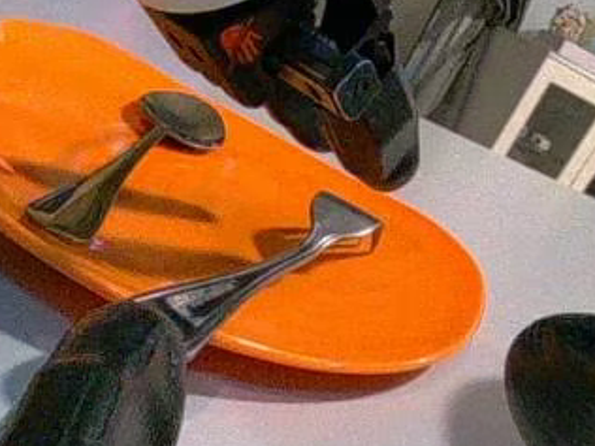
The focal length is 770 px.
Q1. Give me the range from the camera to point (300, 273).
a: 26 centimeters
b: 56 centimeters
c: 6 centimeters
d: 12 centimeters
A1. a

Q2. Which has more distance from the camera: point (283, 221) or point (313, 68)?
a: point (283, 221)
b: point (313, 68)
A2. a

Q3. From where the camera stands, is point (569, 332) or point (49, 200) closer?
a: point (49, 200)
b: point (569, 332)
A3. b

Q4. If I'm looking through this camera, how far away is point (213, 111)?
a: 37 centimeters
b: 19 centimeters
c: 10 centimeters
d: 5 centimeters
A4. a

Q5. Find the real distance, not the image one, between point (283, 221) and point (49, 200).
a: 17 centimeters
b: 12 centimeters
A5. b

